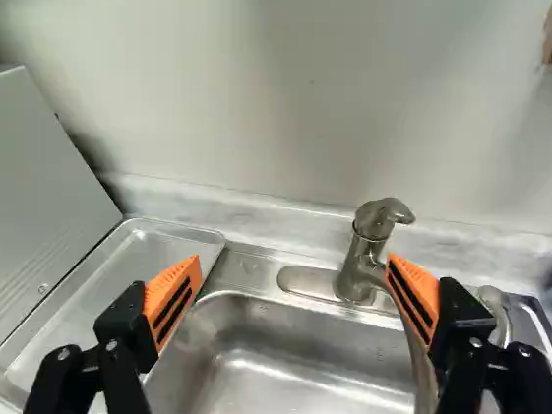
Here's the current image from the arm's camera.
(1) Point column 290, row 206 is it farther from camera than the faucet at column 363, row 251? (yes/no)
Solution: Yes.
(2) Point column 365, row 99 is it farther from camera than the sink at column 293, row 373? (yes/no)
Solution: No.
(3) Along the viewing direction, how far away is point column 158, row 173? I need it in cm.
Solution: Close to 50 centimeters.
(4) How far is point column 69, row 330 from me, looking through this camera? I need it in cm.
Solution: Roughly 39 centimeters from the viewpoint.
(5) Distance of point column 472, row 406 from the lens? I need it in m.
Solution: 0.08 meters or so.
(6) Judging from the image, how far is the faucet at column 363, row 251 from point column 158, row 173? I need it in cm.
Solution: Around 42 centimeters.
